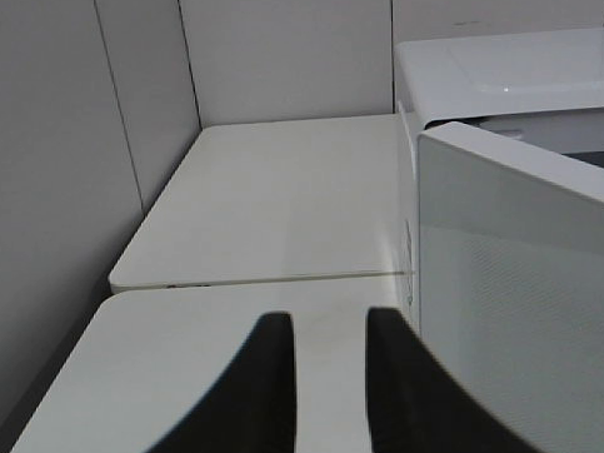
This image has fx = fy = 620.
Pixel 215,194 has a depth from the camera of 37.7 inches.
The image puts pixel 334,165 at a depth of 39.8 inches.
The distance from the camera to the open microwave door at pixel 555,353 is 14.0 inches.
